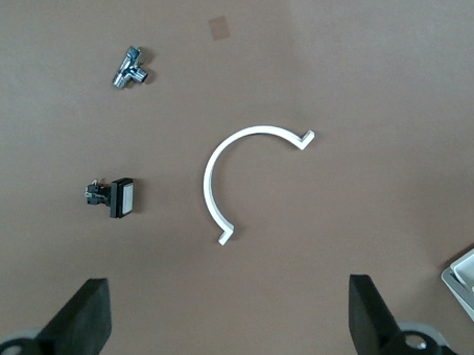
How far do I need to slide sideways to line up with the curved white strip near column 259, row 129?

13 mm right

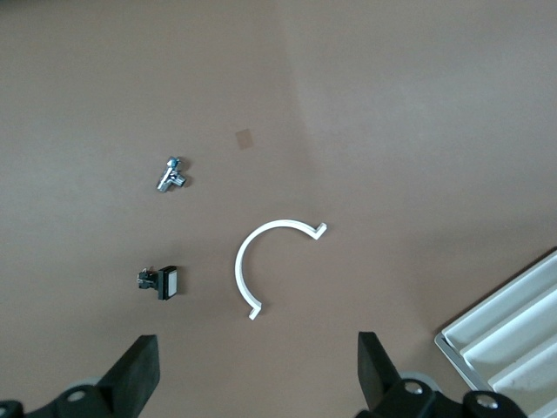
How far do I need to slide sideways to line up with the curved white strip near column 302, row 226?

43 mm right

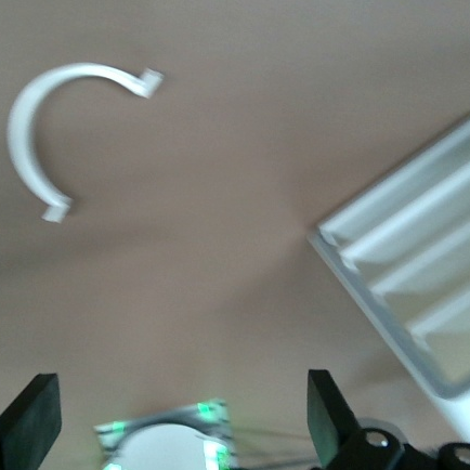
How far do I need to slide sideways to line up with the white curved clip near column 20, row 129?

188 mm left

